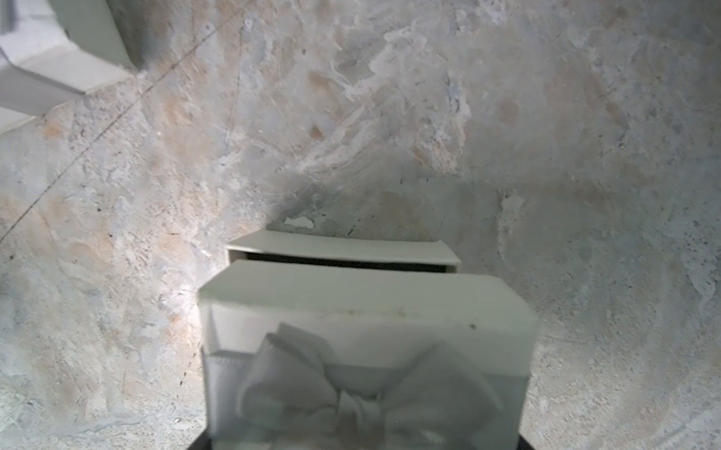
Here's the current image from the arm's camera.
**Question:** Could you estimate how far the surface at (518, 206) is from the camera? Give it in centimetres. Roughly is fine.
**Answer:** 14cm

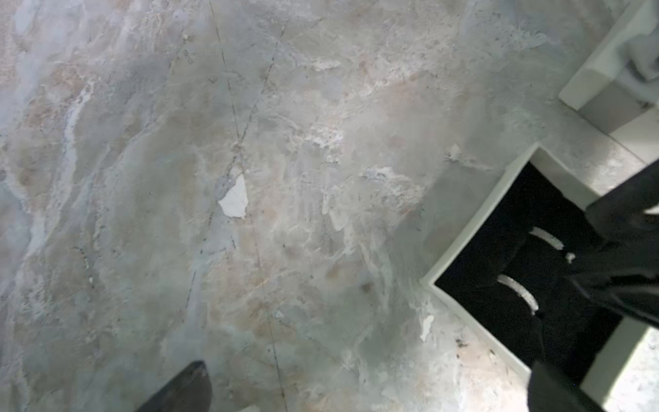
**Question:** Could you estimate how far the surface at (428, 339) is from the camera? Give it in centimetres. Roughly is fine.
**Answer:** 15cm

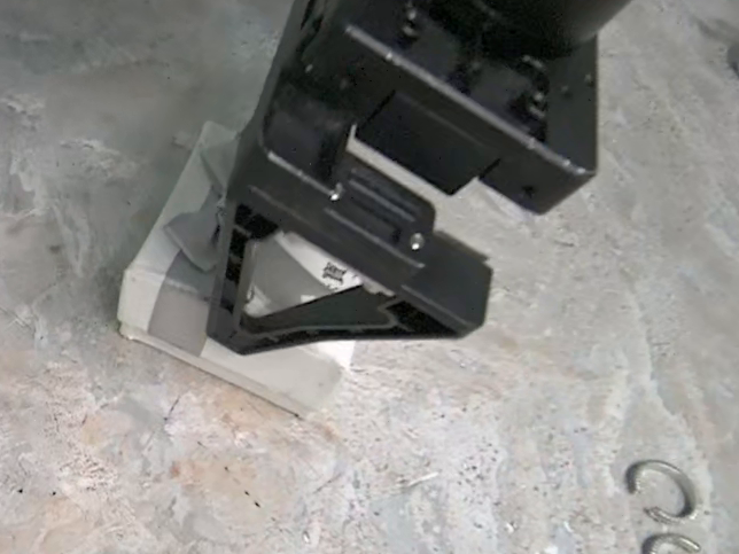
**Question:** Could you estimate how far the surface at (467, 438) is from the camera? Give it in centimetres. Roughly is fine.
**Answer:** 29cm

